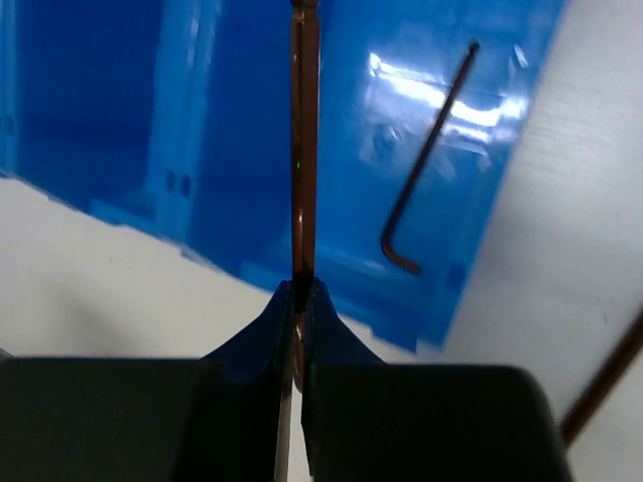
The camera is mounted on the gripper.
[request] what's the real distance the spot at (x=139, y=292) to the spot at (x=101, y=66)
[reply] Roughly 208 millimetres.
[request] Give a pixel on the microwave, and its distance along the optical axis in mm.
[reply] I can't tell, because I don't see any microwave.
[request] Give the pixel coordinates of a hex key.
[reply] (x=304, y=151)
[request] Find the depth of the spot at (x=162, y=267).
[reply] 374 millimetres.
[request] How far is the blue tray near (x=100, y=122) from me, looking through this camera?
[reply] 304 millimetres, roughly.
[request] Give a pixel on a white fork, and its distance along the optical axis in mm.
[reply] I don't see a white fork.
